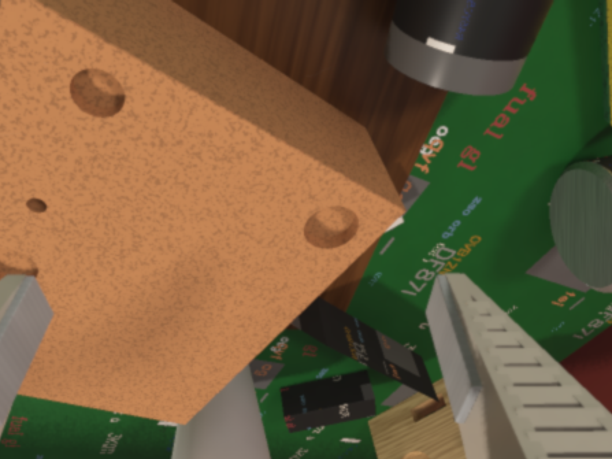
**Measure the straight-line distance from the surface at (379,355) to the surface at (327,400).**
8.5 centimeters

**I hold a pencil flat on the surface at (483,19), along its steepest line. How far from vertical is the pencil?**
74°

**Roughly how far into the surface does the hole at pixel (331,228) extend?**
0.8 centimeters

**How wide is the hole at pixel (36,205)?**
0.8 centimeters

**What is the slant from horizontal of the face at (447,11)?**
43°

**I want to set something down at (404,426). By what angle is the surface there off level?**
90°

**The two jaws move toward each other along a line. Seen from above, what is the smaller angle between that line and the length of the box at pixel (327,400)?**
8°

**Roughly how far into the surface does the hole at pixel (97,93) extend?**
0.8 centimeters

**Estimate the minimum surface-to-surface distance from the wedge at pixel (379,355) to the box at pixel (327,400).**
0.9 centimeters

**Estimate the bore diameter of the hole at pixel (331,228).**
2.6 centimeters

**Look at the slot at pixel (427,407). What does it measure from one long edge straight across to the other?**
1.5 centimeters

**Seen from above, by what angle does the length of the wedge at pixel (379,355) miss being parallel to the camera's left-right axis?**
46°

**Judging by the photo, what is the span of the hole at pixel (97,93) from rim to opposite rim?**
1.8 centimeters

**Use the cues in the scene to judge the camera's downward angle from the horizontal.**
48°

